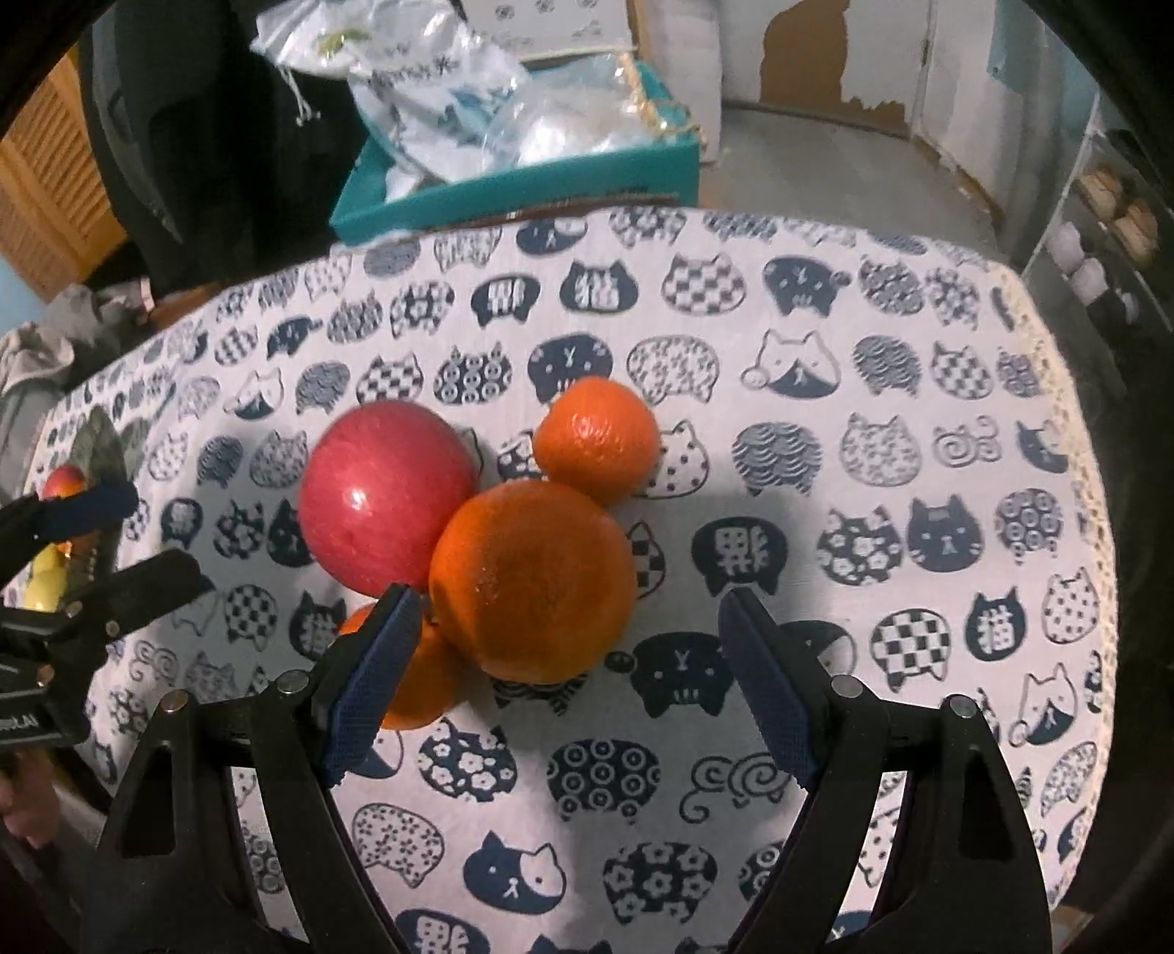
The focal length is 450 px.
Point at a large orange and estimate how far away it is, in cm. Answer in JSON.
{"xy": [532, 581], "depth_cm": 12.4}
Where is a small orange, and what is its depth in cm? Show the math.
Location: (596, 442)
Edges: (551, 409), (649, 473)
Span in the image = √((649 - 551)² + (473 - 409)²) = 117 px
Physical span ≈ 4.2 cm
Distance from the camera = focal length × physical span / span in the image = 450 × 4.2 / 117 = 16.2 cm
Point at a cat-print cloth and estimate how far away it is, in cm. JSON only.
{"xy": [874, 442], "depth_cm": 17.0}
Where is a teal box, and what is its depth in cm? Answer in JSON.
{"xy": [666, 166], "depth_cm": 31.8}
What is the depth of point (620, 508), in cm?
18.4
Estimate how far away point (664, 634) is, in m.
0.161
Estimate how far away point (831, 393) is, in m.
0.182
